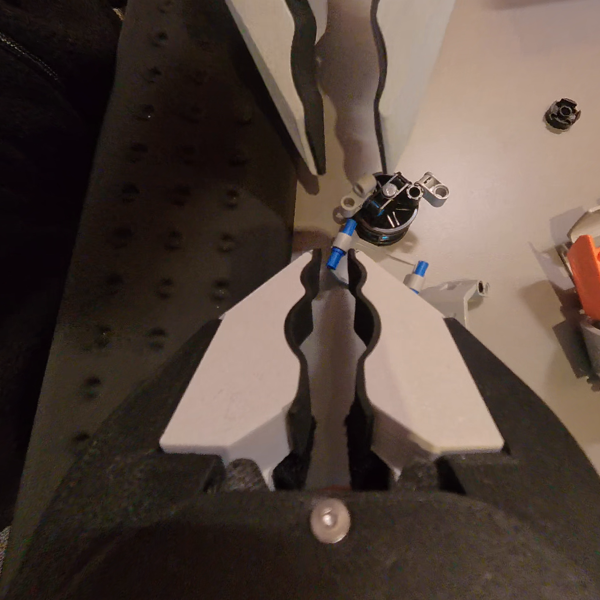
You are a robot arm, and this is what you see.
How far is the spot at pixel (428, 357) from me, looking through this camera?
about 8.0cm
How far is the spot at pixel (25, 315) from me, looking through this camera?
about 15.1cm
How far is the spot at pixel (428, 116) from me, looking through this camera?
about 17.7cm
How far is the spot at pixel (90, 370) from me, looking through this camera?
about 15.1cm
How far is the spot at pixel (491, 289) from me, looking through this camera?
about 15.9cm
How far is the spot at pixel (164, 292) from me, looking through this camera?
about 15.4cm
